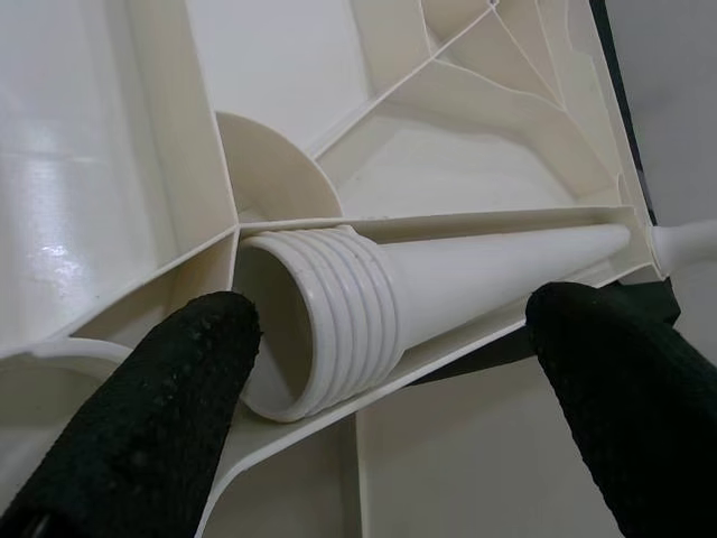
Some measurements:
- the point at (219, 283) z-depth: 9.7 cm.
- the point at (351, 308) to the point at (219, 283) straight line: 2.9 cm.
- depth diff the point at (229, 234) - the point at (157, 341): 2.7 cm.
- distance from the point at (229, 234) to the point at (636, 213): 33.8 cm.
- direct distance the point at (157, 341)–the point at (133, 266): 4.2 cm.
- the point at (351, 308) compared to the point at (636, 213), nearer: The point at (351, 308).
- the point at (117, 278) range from camera: 10.3 cm.
